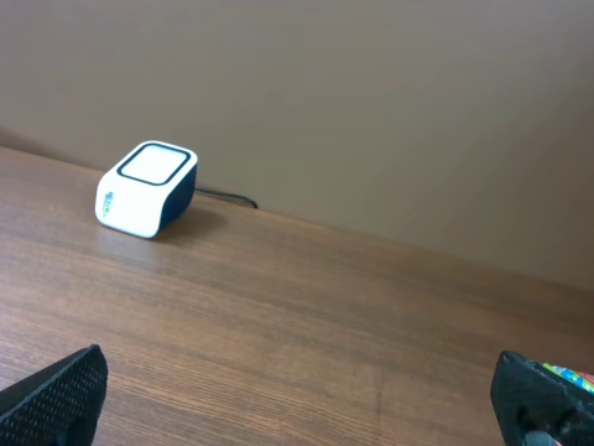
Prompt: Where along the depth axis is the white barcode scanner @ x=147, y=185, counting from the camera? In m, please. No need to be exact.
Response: The white barcode scanner @ x=147, y=185 is at a depth of 0.49m.

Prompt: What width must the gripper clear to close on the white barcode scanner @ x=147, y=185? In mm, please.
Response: The physical width of the white barcode scanner @ x=147, y=185 comes out to 108mm.

